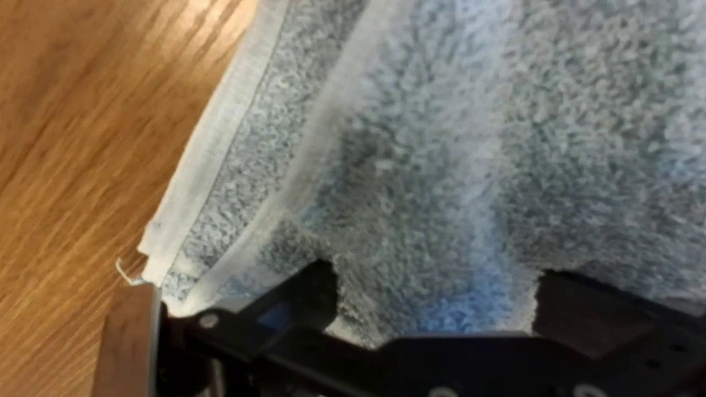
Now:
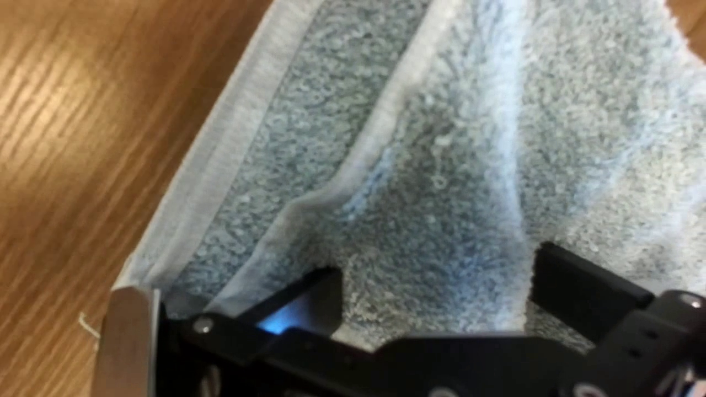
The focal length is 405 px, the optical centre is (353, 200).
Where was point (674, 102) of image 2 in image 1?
out of view
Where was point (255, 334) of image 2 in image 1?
on the gripper
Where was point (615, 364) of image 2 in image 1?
on the gripper
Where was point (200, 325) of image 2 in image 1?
on the gripper
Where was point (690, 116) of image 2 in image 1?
out of view
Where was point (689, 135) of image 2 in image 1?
out of view
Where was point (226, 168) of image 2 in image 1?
moved
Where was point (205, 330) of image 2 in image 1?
on the gripper
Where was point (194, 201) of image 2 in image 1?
moved
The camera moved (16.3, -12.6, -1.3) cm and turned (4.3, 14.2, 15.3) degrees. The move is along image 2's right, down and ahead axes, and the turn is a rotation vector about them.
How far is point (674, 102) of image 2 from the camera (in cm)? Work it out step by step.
In image 1: out of view, so can't triangulate
Estimated depth ≈ 12.8 cm
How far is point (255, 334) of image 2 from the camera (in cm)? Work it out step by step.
In image 1: it moves with the camera, so can't triangulate
Estimated depth ≈ 9.0 cm
